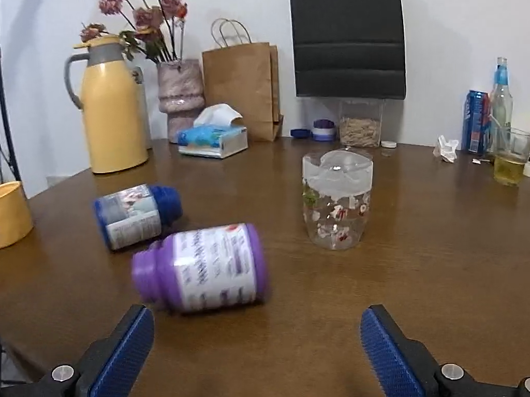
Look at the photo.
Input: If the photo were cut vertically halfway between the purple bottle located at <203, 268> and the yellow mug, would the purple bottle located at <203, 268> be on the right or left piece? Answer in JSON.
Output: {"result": "right"}
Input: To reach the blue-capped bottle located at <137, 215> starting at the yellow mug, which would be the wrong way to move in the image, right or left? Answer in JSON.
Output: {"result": "left"}
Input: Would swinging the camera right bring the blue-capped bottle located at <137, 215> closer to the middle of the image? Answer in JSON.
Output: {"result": "no"}
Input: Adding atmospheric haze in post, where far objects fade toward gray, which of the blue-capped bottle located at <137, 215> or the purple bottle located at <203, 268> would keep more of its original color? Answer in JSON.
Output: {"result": "the purple bottle"}
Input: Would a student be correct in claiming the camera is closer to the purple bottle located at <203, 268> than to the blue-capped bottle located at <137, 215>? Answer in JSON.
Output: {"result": "yes"}
